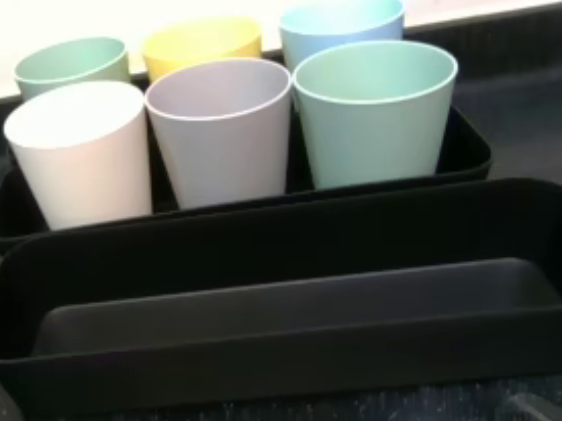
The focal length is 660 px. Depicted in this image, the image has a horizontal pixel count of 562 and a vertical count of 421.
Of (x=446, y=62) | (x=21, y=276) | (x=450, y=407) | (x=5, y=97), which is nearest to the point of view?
(x=450, y=407)

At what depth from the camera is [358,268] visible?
0.342 metres

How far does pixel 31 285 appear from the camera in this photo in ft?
1.049

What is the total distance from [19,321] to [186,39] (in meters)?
0.221

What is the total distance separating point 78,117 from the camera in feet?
1.168

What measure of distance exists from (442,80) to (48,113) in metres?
0.208

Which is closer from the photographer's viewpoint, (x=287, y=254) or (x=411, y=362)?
(x=411, y=362)

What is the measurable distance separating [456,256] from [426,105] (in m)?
0.075

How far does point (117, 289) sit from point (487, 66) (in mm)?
332

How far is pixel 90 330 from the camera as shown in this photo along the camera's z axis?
1.047ft

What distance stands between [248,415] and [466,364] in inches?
3.51

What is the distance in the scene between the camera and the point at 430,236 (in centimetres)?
33.8

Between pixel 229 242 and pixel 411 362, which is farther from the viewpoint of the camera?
pixel 229 242

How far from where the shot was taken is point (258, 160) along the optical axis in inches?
13.58

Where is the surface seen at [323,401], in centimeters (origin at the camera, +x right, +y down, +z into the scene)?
(1.6, 7.8, 27.8)

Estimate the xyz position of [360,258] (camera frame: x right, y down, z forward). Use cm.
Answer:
(3.7, 2.4, 33.9)

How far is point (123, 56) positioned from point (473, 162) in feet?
0.693

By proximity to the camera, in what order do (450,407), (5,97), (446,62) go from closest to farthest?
(450,407) < (446,62) < (5,97)

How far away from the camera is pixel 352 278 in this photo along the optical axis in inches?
13.40

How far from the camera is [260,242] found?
0.327 m

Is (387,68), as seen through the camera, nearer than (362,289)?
No

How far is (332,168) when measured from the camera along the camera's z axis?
0.352 metres

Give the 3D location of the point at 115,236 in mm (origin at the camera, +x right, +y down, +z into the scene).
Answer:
(-81, 13, 316)
